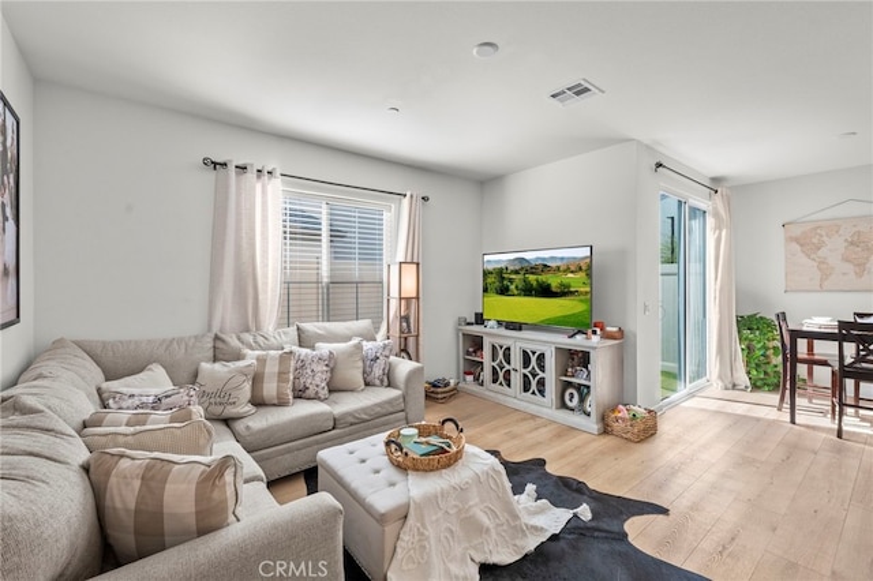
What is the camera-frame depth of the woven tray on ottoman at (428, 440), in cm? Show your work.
Edges: (386, 455), (465, 439)
Actual size across the view ≈ 37.6 cm
Size in the image = √((465 − 386)² + (455 − 439)²) = 81 px
Focal length ≈ 400 px
Distance = focal length × actual size ÷ size in the image = 400 × 37.6 ÷ 81 = 185.7 cm
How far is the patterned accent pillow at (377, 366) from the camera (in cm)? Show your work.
Edges: (377, 340), (377, 386)
Actual size across the view ≈ 37.6 cm
Size in the image = 386 − 340 = 46 px
Distance = focal length × actual size ÷ size in the image = 400 × 37.6 ÷ 46 = 327.0 cm
